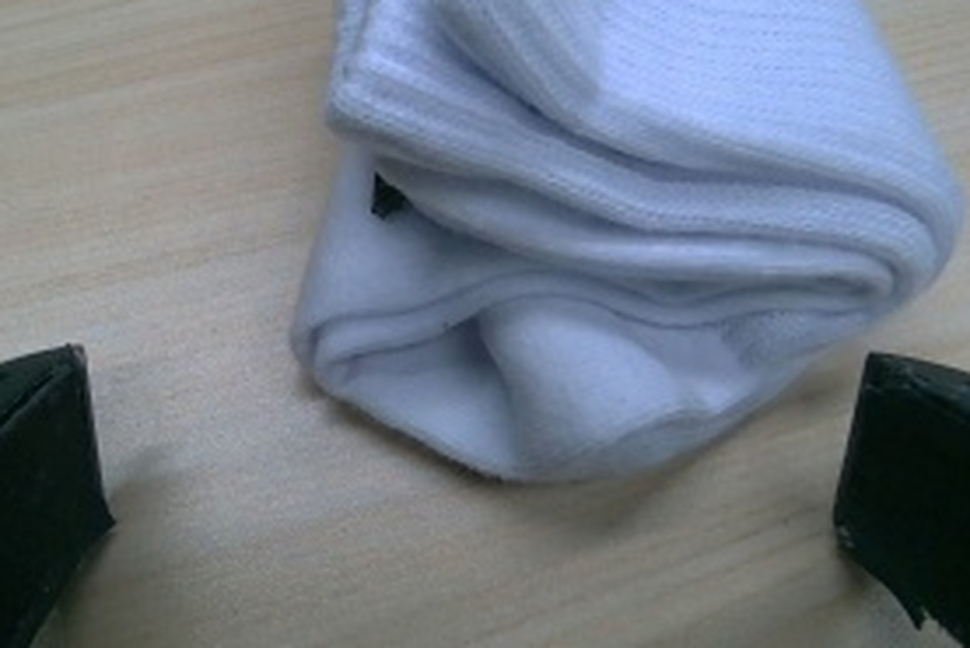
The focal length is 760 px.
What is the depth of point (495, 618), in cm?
9.2
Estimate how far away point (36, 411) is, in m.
0.074
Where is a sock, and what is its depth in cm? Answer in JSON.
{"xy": [628, 183], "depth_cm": 8.0}
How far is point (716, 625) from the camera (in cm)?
9.2
